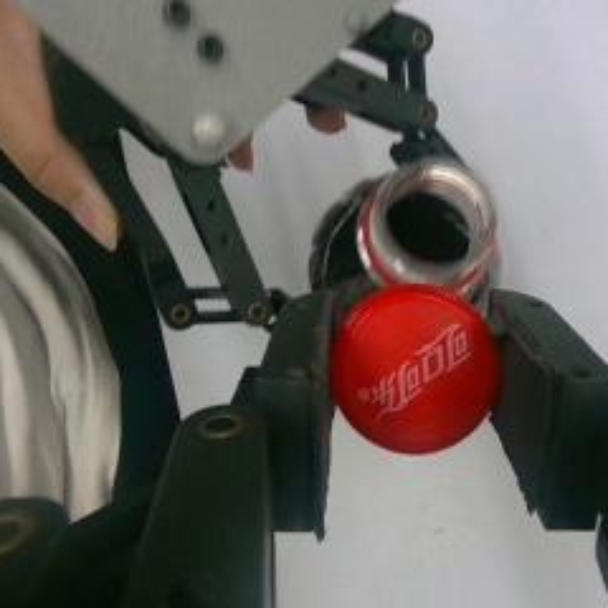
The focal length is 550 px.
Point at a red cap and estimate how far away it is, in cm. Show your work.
Pixel: (416, 361)
Endpoints: (415, 285), (415, 452)
Apparent span = 452 - 285 = 167 px
Real span ≈ 2.8 cm
Distance = focal length · real span / apparent span = 550 · 2.8 / 167 = 9.2 cm
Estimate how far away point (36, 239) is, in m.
0.34
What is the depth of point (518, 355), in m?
0.09
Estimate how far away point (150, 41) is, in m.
0.09
